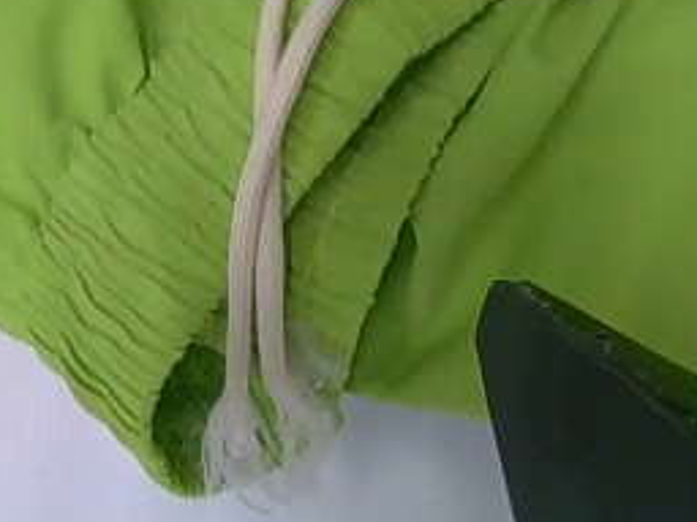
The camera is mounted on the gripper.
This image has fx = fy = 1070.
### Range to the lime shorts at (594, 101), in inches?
9 in

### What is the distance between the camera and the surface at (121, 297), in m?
0.22 m

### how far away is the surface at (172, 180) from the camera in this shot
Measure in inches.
9 in

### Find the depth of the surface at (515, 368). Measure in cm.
14 cm

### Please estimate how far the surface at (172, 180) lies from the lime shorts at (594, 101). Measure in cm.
9 cm

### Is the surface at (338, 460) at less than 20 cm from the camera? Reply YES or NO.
NO

